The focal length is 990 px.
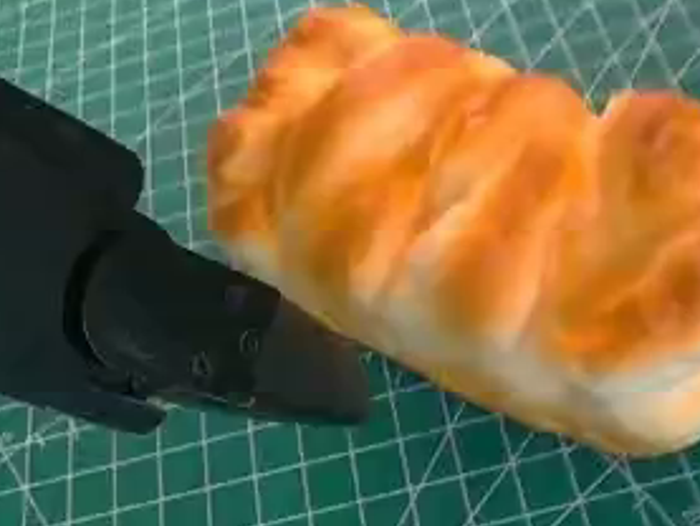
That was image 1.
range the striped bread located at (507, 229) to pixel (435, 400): 5.0cm
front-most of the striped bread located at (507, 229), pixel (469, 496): The striped bread located at (507, 229)
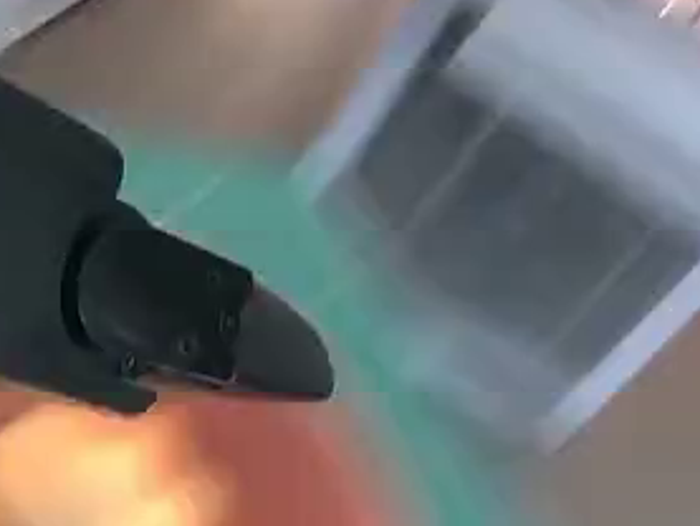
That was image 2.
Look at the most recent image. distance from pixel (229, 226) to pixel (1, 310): 44.0cm
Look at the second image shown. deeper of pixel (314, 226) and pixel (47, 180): Pixel (314, 226)
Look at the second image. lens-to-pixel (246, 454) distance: 31.3cm
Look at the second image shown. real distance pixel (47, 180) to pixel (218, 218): 43.7cm
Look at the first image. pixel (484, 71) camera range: 17.4cm
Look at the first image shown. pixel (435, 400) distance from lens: 19.6cm
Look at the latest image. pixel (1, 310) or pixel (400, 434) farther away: Pixel (400, 434)
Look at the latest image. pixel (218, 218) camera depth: 53.1cm
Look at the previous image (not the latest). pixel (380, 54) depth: 17.8cm
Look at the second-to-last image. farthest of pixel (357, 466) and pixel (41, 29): Pixel (41, 29)
